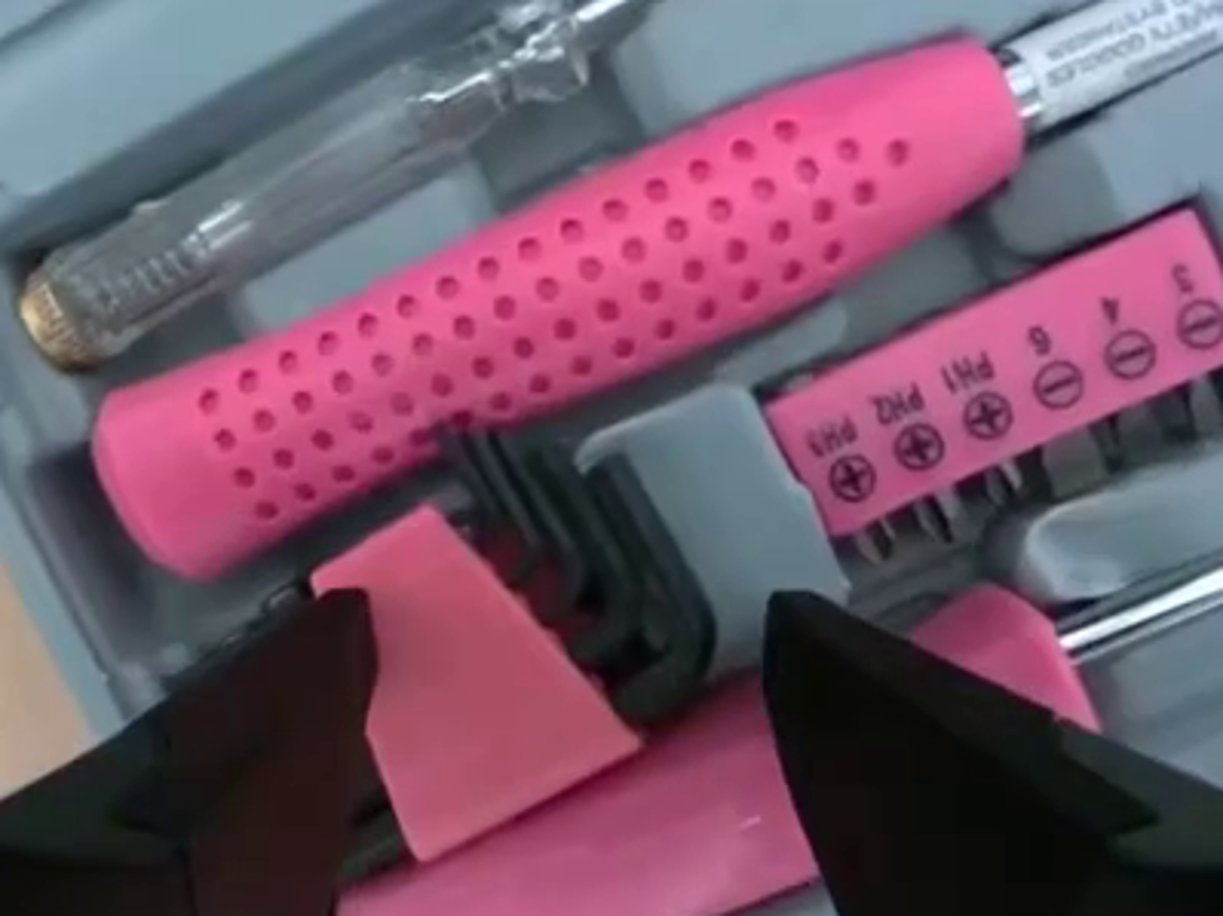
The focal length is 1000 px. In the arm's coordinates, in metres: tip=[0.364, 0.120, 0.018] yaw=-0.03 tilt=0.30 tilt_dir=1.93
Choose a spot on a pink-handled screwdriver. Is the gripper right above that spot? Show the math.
Pink-handled screwdriver: pixel (626, 856)
Spot straight below the gripper: (565, 626)
Offset right in the image ≈ 0.007 m
Offset up in the image ≈ -0.025 m
Image right, in the arm's axes = (cos(yaw), sin(yaw)) = (cos(-0.03), sin(-0.03)) = (1.000, -0.030)
Image up, in the arm's axes = (-sin(yaw), cos(yaw)) = (0.030, 1.000)
Move = offset right · image right + offset up · image up = 0.007 · (1.000, -0.030) + (-0.025) · (0.030, 1.000) = (0.006, -0.025) m
New position = tip + move = (0.364, 0.120) + (0.006, -0.025) = (0.370, 0.095) m
Distance to move = √(0.006² + (-0.025)²) = 0.026 m
Lined up (within 0.02 m)? 0.026 ≥ 0.02, so no
